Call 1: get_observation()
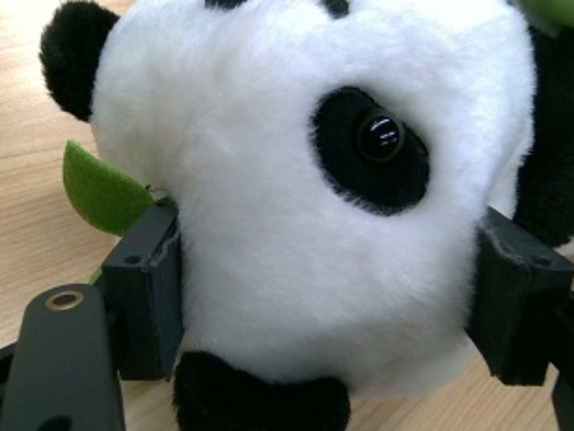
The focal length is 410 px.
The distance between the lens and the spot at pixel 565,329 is 0.066 metres.
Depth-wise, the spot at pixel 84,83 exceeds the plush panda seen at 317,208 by 0.029 metres.
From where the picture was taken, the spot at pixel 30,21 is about 0.199 metres away.
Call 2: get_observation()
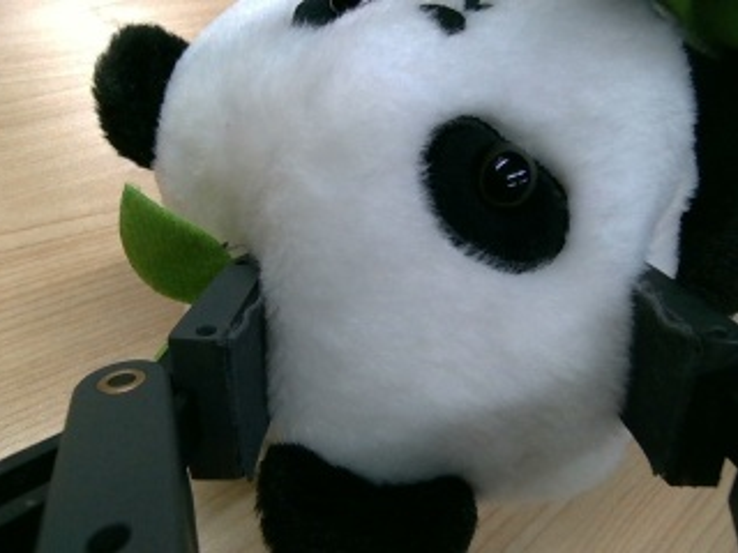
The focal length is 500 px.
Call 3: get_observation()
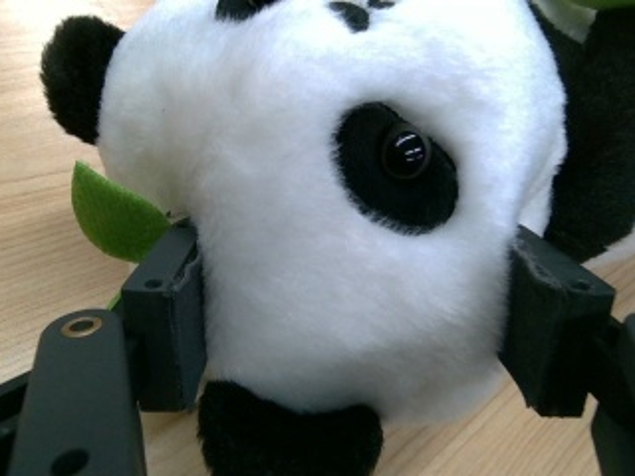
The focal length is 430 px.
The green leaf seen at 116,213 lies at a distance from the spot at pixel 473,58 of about 0.086 metres.
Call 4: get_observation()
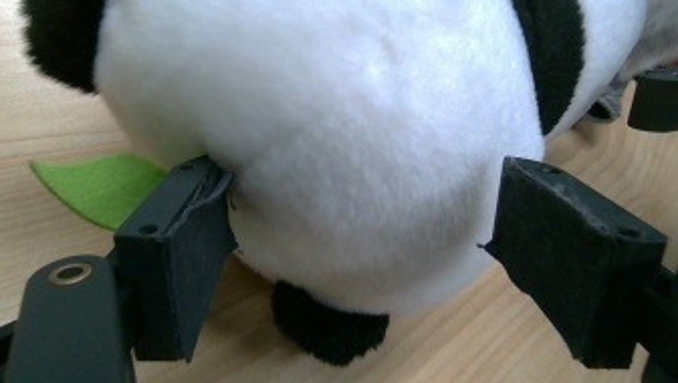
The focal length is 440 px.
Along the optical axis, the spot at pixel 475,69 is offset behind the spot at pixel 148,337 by 0.041 metres.
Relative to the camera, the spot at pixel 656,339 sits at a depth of 0.070 metres.
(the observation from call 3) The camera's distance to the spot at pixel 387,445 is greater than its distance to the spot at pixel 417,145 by 0.052 metres.
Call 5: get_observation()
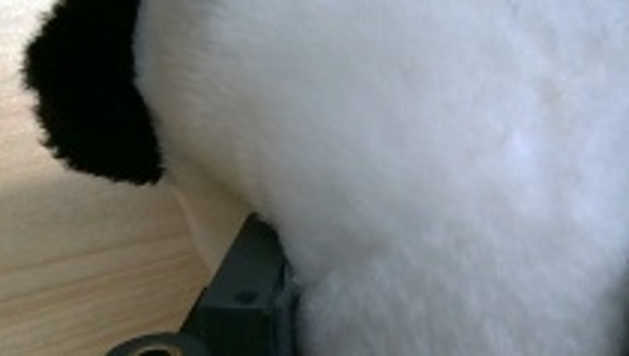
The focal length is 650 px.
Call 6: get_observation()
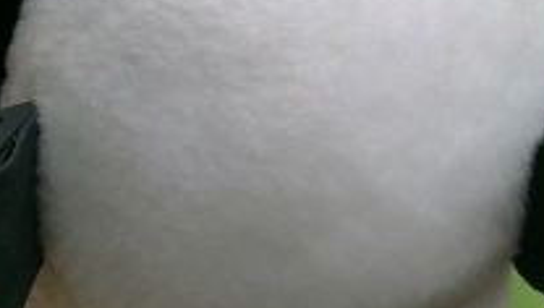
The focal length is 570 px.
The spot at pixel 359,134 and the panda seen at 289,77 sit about 0.013 metres from each other.
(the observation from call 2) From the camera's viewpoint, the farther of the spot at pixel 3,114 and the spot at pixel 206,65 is the spot at pixel 3,114.
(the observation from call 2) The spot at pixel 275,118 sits 0.095 metres from the camera.
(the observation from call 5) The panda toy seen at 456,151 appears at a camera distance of 0.091 metres.
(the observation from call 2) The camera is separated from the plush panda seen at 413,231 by 0.085 metres.
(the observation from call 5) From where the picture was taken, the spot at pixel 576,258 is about 0.077 metres away.
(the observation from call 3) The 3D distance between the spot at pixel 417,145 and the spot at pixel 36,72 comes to 0.183 metres.
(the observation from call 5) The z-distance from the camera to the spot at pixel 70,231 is 0.168 metres.
